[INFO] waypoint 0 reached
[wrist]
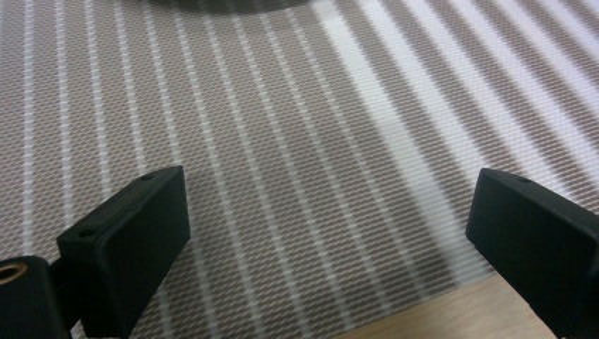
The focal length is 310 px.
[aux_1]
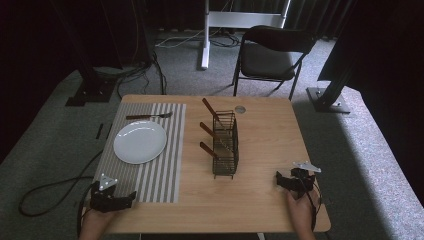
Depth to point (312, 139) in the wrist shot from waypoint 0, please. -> Close to 118 millimeters.
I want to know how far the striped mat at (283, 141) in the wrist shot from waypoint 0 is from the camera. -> That's 117 millimeters.
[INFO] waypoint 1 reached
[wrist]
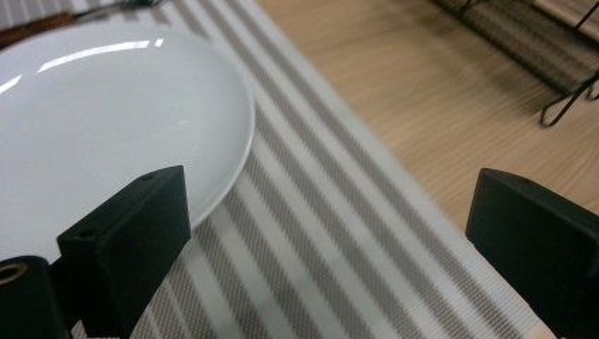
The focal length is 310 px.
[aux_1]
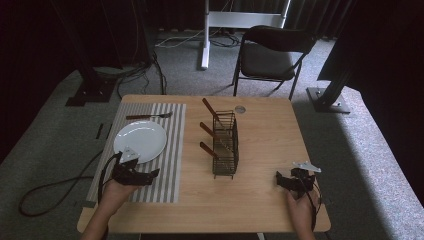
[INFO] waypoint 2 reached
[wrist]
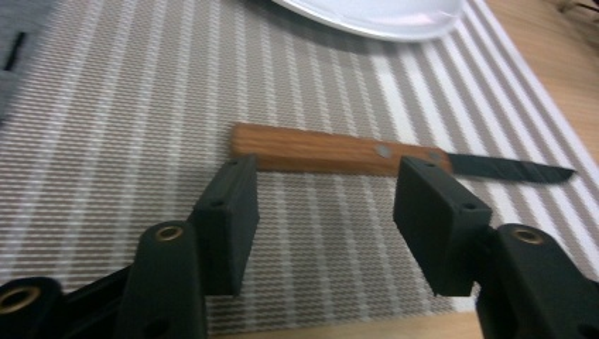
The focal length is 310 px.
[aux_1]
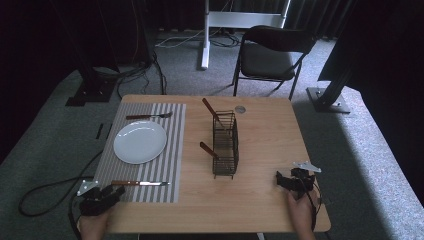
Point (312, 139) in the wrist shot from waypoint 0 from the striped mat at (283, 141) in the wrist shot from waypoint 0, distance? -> Close to 11 millimeters.
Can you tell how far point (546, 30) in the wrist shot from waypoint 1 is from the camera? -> The depth is 300 millimeters.
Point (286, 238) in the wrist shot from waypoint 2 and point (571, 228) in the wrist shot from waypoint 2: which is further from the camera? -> I think point (571, 228) in the wrist shot from waypoint 2.
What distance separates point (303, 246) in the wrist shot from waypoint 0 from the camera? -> Around 101 millimeters.
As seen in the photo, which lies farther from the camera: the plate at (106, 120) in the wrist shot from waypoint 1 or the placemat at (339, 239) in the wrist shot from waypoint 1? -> Farther: the plate
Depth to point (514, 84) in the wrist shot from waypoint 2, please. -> Roughly 218 millimeters from the viewpoint.
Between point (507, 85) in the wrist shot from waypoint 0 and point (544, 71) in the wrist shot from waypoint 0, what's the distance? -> Close to 21 millimeters.
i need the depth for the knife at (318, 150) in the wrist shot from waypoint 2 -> It's about 122 millimeters away.
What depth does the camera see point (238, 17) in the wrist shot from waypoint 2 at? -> Its depth is about 161 millimeters.
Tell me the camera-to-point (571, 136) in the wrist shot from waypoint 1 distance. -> It's roughly 237 millimeters from the lens.
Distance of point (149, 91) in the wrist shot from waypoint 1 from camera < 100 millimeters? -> No
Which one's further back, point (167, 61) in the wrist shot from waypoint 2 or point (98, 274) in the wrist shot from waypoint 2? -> point (167, 61) in the wrist shot from waypoint 2
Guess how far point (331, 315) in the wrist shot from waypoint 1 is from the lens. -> Close to 161 millimeters.
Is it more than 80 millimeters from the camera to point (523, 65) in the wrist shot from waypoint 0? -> Yes
